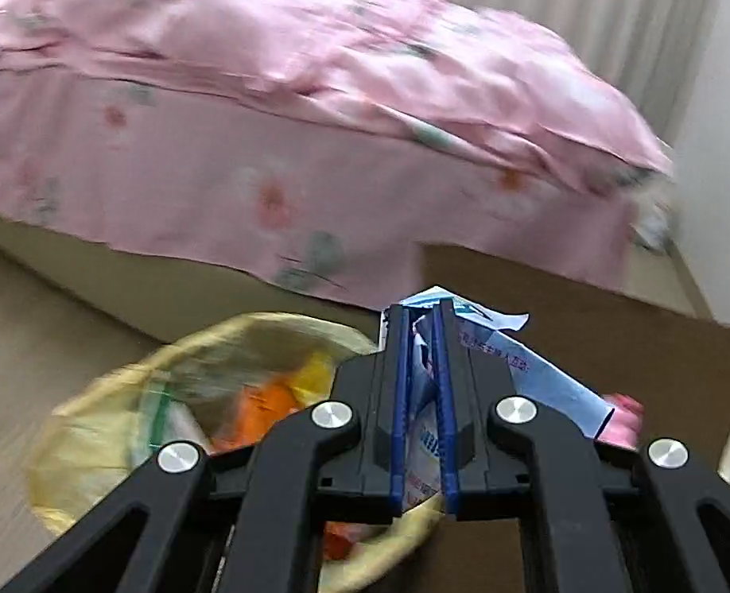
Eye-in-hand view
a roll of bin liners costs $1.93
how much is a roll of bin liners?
a roll of bin liners costs $1.93.
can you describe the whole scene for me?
a black two-fingered gripper is pinching a crumpled, printed wrapper in what looks like a bedroom. a lined bin with some colourful rubbish in it sits to the left, next to a brown surface. behind them is a bed with flowery covers, with a pale curtain and wall further back.
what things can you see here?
there's a black gripper holding a crumpled printed wrapper, a bin with a bag in it, a bed with floral bedding, a brown surface and a curtain.
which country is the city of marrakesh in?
marrakesh is in morocco.
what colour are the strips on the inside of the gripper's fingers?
dark blue
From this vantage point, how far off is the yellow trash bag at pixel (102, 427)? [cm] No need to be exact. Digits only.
26
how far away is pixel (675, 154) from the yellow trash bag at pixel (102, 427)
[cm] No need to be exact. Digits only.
236
